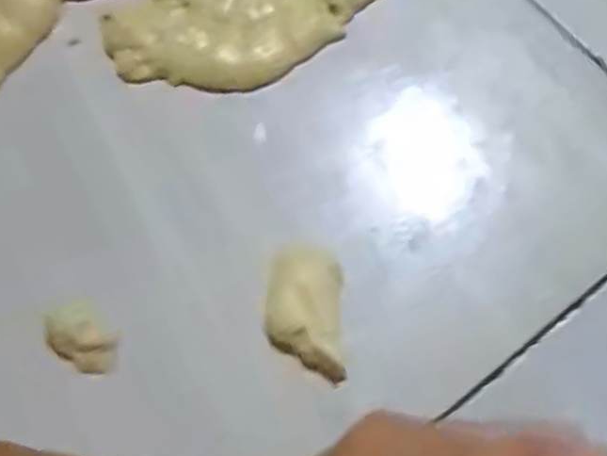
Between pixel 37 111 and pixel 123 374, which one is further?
pixel 123 374

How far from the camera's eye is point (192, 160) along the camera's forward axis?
2.286ft

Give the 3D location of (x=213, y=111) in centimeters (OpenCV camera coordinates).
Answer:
(-7.8, -10.3, 66.3)

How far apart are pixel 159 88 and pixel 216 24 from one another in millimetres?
116

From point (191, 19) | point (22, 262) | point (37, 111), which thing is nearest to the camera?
point (191, 19)

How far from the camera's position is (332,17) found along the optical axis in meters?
0.553

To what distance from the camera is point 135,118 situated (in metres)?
0.664

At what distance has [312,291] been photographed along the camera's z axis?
0.474 metres

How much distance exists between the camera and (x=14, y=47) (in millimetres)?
565

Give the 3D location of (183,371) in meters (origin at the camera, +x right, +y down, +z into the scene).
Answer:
(-0.117, 0.141, 0.779)

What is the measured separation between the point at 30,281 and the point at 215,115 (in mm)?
234

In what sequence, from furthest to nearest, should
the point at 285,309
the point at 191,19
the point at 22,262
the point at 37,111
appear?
1. the point at 22,262
2. the point at 37,111
3. the point at 191,19
4. the point at 285,309

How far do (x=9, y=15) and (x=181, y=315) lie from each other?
1.067 feet

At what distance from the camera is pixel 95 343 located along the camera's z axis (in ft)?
1.559

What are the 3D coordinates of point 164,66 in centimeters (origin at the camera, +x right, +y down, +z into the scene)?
(-10.0, -11.8, 55.0)

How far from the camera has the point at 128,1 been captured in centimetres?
57.6

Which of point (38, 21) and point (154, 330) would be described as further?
point (154, 330)

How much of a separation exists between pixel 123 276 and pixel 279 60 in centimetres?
30.2

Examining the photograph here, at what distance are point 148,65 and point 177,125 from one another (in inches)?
4.92

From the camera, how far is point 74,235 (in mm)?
718

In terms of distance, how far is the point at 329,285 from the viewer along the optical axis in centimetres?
48.2

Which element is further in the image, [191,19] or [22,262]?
[22,262]

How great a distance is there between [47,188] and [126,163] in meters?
0.071
